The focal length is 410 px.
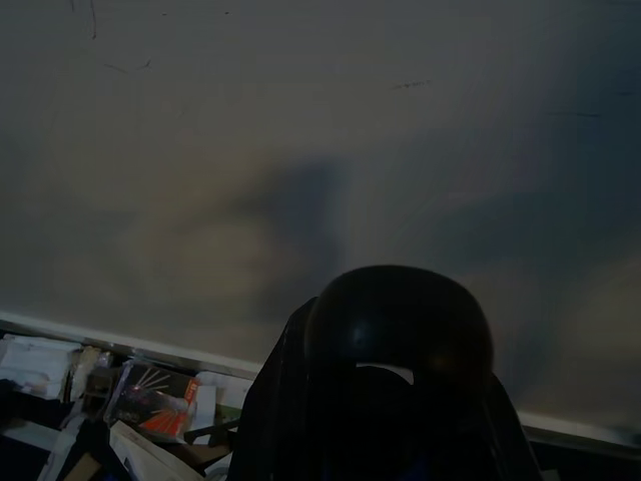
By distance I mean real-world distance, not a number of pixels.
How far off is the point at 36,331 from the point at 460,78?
0.848m

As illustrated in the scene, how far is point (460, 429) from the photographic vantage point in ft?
0.234

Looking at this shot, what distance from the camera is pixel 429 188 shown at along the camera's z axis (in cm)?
26.7

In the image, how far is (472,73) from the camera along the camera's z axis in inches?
7.75

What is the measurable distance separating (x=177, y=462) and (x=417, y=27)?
698mm

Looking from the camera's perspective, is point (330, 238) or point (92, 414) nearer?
point (330, 238)

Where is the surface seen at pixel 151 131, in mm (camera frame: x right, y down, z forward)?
(-117, -73, 270)

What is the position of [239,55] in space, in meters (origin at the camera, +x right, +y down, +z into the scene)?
(-0.045, -0.097, 0.211)

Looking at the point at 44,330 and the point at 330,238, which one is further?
the point at 44,330

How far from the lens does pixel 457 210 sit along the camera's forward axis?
28.0 cm

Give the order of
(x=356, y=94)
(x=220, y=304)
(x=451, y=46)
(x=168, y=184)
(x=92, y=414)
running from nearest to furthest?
(x=451, y=46), (x=356, y=94), (x=168, y=184), (x=220, y=304), (x=92, y=414)

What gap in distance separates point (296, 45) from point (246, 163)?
98 millimetres

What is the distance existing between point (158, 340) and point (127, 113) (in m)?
0.519

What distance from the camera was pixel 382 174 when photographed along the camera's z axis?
26.4 centimetres

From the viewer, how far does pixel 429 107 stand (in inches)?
8.53

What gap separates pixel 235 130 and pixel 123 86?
0.231ft

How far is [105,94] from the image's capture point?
0.818 feet

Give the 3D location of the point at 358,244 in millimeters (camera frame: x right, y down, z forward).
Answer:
(27, 3, 335)

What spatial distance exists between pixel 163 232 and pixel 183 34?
214mm

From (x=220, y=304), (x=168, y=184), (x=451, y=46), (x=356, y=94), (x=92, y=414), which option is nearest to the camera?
(x=451, y=46)

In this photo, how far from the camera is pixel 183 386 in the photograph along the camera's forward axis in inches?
27.69

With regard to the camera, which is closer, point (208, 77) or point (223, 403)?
point (208, 77)

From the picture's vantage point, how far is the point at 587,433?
0.633 m
